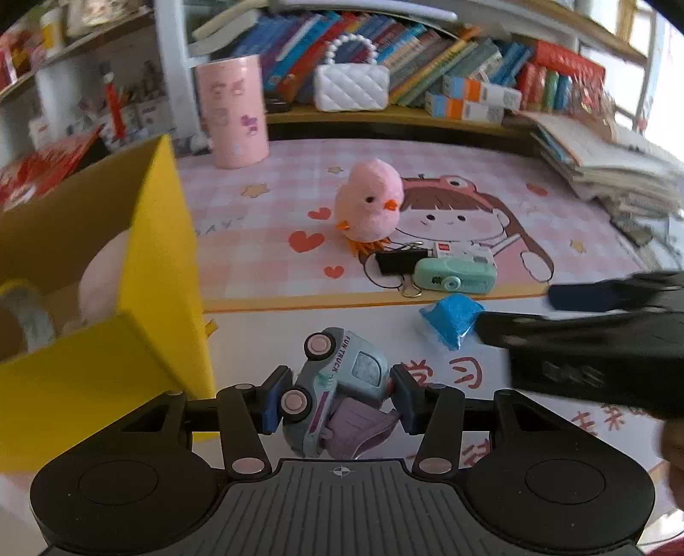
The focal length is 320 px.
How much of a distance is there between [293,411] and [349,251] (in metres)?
0.20

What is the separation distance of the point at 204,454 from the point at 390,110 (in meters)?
0.57

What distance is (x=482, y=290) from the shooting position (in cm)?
25.0

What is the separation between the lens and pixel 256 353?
21.6 cm

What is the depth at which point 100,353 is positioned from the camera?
0.297 feet

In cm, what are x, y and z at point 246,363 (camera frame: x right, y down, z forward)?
(-6.7, 4.7, 21.1)

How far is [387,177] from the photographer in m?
0.23

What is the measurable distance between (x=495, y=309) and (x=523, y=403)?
0.587 feet

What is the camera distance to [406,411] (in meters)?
0.10

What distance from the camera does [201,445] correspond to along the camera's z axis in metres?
0.17

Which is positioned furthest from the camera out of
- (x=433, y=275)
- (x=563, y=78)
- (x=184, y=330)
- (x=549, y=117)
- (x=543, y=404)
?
(x=563, y=78)

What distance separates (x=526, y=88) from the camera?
1.547 feet

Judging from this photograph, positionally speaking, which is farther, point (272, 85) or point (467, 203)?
point (272, 85)

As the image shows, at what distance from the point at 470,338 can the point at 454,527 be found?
7.83 inches

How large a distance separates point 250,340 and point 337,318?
0.216 feet

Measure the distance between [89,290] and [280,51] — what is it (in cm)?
51.9

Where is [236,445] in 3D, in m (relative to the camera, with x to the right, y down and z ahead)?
(-0.025, 0.035, 0.066)

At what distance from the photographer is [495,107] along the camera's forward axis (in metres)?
0.47

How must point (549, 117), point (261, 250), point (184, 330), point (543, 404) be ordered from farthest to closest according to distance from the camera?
point (549, 117) → point (261, 250) → point (543, 404) → point (184, 330)

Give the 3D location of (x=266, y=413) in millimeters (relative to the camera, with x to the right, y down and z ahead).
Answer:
(-25, 39, 98)

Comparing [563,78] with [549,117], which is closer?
[549,117]

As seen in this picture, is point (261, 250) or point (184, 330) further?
point (261, 250)

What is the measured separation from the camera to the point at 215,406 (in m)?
0.09
